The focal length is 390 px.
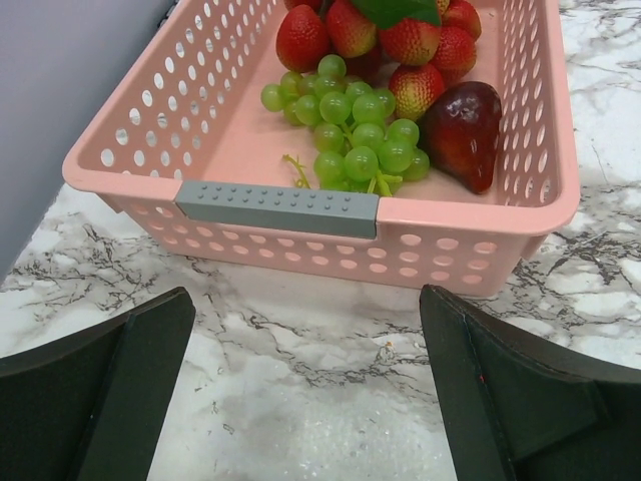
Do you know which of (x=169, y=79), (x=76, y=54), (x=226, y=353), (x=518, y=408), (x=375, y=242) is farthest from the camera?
(x=76, y=54)

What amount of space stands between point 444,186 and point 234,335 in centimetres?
14.9

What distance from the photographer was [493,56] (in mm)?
291

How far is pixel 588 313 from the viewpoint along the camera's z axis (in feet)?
0.616

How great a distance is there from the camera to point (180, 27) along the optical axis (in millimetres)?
237

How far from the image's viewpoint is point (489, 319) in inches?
4.18

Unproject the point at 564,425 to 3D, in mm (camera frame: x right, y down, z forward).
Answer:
(39, 29, 62)

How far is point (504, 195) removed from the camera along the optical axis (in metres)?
0.212

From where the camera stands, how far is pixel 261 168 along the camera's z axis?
0.881ft

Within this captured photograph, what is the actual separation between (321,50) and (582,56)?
195 millimetres

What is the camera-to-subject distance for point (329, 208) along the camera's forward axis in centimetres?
13.9

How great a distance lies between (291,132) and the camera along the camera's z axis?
0.282m

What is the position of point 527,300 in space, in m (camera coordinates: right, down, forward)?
(0.102, 0.027, 0.196)

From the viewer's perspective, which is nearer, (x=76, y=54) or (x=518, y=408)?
(x=518, y=408)

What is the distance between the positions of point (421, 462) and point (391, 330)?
60 mm

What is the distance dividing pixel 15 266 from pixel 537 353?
305 millimetres

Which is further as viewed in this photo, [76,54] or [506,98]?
[76,54]
